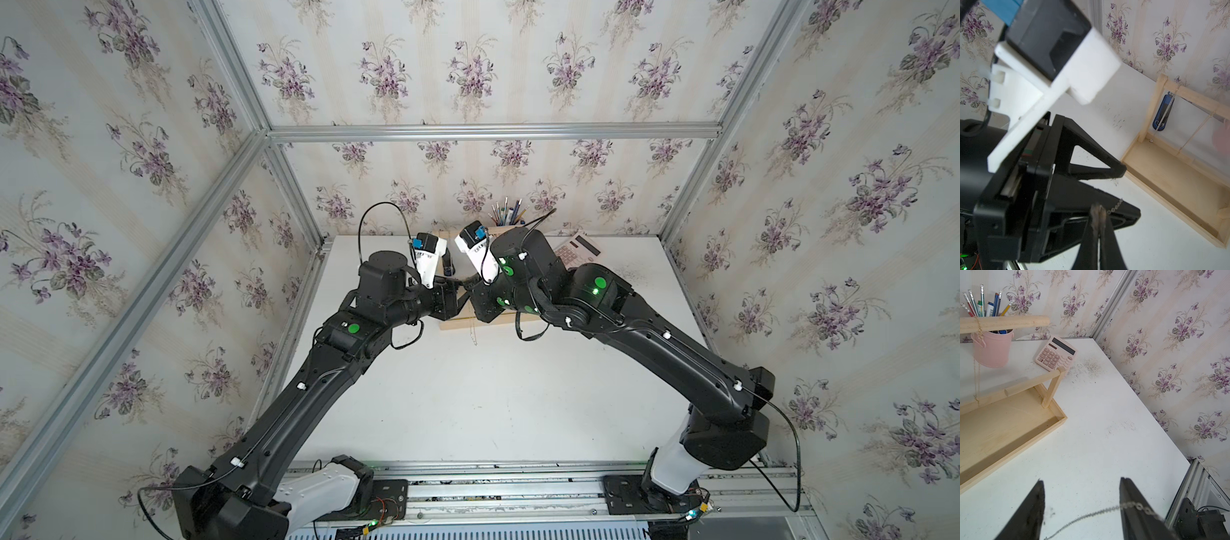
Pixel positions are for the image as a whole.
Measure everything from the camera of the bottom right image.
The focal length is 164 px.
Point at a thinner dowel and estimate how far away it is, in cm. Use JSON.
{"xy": [1031, 383], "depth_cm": 33.1}
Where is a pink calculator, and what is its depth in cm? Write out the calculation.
Position in the image: (1057, 356)
Edges: (1043, 347), (1071, 364)
Apparent span = sqrt((1071 - 1043)**2 + (364 - 347)**2) = 33 px
Actual span ~ 12.0 cm
Distance = focal length * actual span / apparent span = 164 * 12.0 / 33 = 59.6 cm
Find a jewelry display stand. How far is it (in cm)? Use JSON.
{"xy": [981, 442], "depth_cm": 35.9}
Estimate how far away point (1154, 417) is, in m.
0.800
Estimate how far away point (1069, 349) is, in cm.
65.1
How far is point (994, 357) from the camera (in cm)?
45.6
